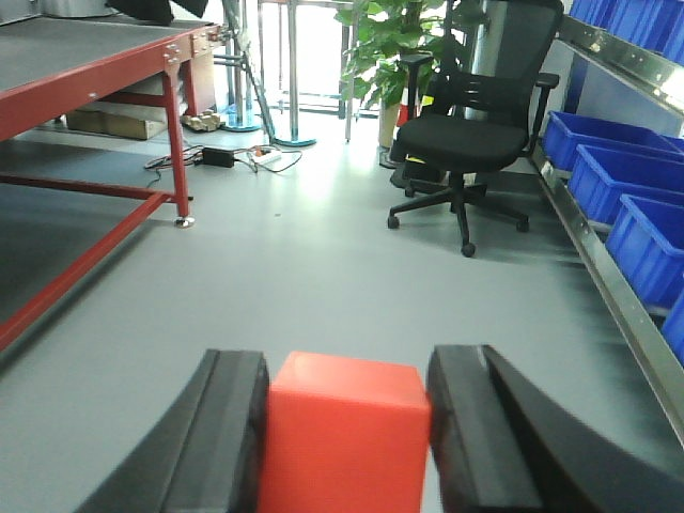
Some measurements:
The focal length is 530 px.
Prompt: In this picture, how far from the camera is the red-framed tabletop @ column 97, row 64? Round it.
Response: roughly 1.5 metres

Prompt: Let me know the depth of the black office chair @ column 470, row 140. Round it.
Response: roughly 2.1 metres

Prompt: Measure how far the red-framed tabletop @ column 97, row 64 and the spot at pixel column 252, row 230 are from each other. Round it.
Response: roughly 0.9 metres

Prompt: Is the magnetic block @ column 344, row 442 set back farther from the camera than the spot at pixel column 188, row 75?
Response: no

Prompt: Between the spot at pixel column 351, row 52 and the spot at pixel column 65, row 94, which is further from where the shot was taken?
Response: the spot at pixel column 351, row 52

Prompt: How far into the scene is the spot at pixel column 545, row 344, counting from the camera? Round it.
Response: roughly 1.7 metres

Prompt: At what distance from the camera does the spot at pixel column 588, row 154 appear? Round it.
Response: roughly 1.8 metres

